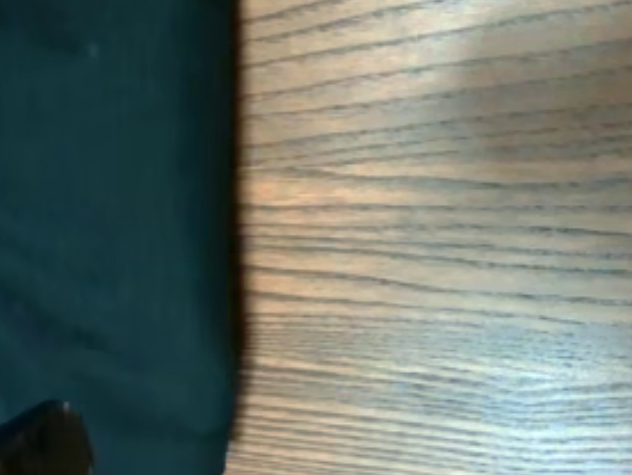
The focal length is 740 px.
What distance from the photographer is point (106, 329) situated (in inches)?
10.58

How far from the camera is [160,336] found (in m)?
0.261

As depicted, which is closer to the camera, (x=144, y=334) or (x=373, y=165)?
(x=373, y=165)

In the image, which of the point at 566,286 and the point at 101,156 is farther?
the point at 101,156

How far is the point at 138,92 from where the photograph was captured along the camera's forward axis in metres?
0.232

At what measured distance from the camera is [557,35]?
7.67 inches

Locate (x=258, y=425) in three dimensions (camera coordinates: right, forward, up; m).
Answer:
(-0.020, 0.285, -0.069)

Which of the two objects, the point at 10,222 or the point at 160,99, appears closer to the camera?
the point at 160,99

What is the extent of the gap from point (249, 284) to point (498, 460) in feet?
0.341

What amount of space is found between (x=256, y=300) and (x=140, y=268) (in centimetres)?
4.1

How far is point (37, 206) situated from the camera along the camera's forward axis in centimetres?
26.3

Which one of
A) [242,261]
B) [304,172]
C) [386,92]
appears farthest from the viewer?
[242,261]

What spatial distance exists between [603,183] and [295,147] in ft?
0.314

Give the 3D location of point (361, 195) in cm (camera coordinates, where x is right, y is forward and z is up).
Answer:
(1.5, 23.5, 1.4)

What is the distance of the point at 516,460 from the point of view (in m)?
0.250

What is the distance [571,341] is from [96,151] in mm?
162

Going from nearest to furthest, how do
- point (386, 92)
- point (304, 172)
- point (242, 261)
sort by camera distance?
point (386, 92) → point (304, 172) → point (242, 261)

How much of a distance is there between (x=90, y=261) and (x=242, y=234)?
5.2 centimetres

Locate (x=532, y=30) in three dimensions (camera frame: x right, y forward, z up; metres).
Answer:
(0.060, 0.197, 0.057)

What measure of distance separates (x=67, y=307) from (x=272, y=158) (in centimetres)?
9.2

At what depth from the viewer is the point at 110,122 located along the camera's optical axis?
0.240m

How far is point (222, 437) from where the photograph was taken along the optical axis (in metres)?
0.280

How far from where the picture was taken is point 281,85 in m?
0.231
